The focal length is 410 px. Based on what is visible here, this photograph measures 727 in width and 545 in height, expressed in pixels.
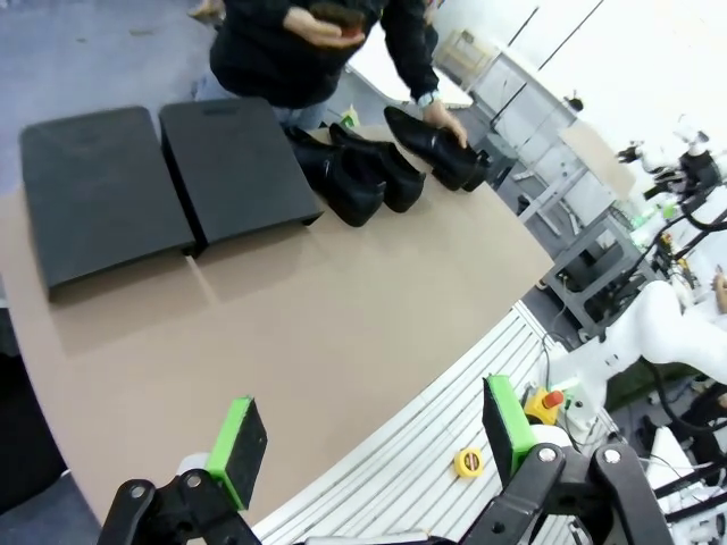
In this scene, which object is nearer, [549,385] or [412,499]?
[412,499]

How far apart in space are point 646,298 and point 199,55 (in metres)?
2.93

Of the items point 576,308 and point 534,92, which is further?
point 534,92

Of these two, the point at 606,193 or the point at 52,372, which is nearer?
the point at 52,372

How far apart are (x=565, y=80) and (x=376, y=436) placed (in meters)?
3.56

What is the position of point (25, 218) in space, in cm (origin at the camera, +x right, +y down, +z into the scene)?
(-50.8, -9.1, 45.9)

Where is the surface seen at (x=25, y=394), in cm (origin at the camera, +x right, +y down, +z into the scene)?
(-72.8, 24.5, 63.9)

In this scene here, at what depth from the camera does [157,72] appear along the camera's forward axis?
2.13 m

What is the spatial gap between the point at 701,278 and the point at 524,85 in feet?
7.43

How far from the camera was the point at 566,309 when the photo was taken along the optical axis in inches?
104.23

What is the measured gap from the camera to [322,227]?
2.458 feet

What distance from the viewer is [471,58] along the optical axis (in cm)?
347.1

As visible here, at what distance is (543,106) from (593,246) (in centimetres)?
136.8

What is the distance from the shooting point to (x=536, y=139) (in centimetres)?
338.4

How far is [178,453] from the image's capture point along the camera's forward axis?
1.384ft

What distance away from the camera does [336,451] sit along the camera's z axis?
0.52 meters

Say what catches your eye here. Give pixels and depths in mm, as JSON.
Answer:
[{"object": "table", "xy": [342, 330], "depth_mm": 639}]

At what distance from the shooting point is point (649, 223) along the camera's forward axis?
210.3 cm
